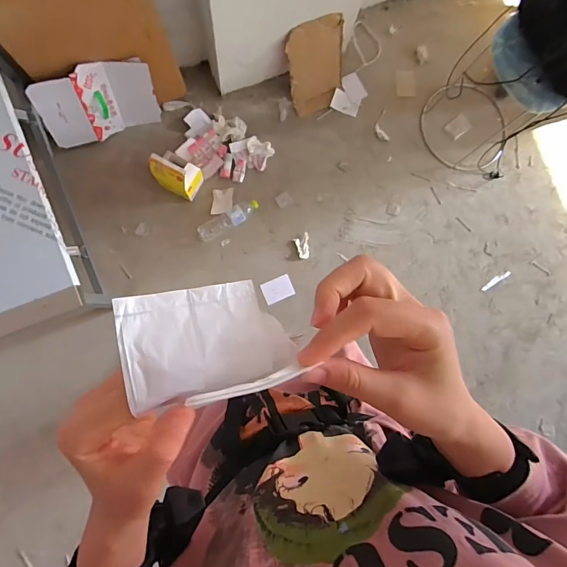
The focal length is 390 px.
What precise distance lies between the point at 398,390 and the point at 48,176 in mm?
1263

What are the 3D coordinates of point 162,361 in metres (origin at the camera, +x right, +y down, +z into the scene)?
(-0.065, 0.042, 0.210)

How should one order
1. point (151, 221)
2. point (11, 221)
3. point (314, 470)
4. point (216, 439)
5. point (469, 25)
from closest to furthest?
point (314, 470) < point (216, 439) < point (11, 221) < point (151, 221) < point (469, 25)

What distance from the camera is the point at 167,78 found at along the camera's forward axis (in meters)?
1.359

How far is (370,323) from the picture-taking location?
0.201 metres

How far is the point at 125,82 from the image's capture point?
130.9cm

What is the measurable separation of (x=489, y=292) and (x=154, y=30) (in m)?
1.553

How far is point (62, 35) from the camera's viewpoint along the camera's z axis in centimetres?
111.6

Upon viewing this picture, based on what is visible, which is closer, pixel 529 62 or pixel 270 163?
pixel 529 62

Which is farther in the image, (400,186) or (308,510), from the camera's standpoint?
(400,186)

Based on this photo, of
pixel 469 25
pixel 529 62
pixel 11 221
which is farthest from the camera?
pixel 469 25

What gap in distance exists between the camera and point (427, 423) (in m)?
0.224

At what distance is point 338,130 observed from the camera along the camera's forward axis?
1575mm

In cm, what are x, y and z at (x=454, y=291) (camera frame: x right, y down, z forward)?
(70.1, 3.5, 159.4)

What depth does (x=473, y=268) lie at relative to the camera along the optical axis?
161.0 centimetres

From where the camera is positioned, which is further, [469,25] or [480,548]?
[469,25]

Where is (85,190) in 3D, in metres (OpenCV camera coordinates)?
(-0.730, -0.343, 1.431)

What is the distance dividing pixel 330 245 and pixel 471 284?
618 mm

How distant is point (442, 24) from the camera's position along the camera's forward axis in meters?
1.637

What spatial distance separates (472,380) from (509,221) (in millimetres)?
692

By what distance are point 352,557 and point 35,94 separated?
1466mm

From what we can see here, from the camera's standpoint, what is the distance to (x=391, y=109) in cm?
165.5

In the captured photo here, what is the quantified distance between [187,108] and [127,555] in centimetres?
153.8
